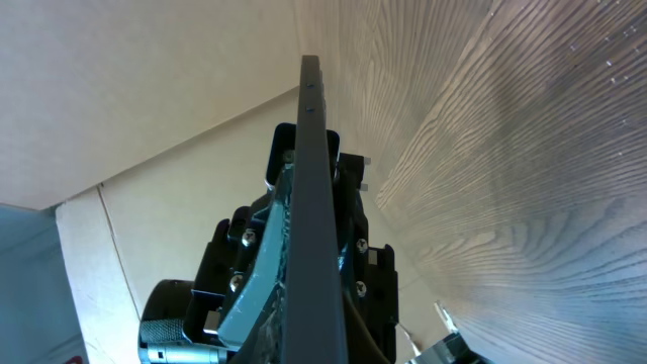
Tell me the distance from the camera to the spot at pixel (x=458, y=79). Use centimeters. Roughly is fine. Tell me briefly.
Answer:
32 centimetres.
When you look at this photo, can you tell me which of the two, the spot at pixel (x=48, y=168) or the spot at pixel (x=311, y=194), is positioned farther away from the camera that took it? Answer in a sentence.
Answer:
The spot at pixel (x=48, y=168), it's more distant.
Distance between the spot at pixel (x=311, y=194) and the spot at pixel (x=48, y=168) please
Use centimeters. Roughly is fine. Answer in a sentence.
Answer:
They're about 87 centimetres apart.
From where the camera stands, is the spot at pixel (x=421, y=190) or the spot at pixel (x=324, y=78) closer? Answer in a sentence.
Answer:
I'd say the spot at pixel (x=421, y=190).
